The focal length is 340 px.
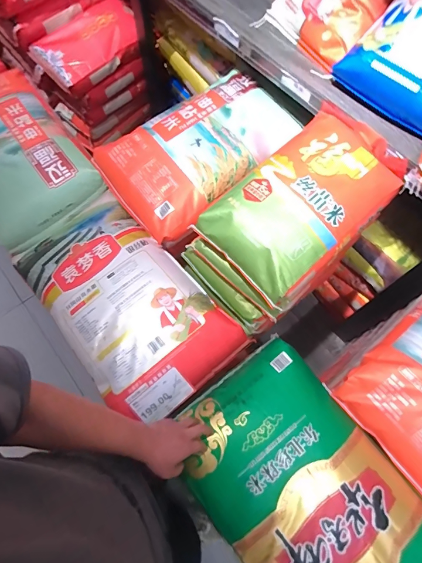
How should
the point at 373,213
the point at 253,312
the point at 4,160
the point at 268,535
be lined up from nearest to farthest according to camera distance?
1. the point at 268,535
2. the point at 373,213
3. the point at 253,312
4. the point at 4,160

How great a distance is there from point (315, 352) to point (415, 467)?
77.4 centimetres

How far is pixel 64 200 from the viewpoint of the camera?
1031 millimetres

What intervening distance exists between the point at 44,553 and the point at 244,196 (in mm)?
676

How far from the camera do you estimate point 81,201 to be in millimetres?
1041

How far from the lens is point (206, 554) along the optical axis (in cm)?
120.5

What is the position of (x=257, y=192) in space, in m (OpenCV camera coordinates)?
(0.104, -0.199, 0.765)

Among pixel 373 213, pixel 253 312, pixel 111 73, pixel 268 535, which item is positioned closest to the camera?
pixel 268 535

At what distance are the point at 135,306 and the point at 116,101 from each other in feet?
3.508

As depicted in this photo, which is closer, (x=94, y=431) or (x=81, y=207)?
(x=94, y=431)

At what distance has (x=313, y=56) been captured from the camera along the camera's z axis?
0.836 metres

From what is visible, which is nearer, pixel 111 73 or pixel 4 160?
pixel 4 160

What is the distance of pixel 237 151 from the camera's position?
3.139ft

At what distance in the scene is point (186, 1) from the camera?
3.095ft

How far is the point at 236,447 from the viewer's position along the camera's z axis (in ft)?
2.350

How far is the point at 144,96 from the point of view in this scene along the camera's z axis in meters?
1.520

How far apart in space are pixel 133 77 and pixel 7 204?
78.3cm

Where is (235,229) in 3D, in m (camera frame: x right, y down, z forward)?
(0.054, -0.113, 0.744)

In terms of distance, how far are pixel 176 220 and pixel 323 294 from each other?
78.1cm

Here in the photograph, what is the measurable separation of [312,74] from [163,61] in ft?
2.643

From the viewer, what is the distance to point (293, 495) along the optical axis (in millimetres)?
678

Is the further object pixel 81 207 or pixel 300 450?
pixel 81 207

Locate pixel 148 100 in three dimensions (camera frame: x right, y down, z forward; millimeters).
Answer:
(-281, -815, 1541)
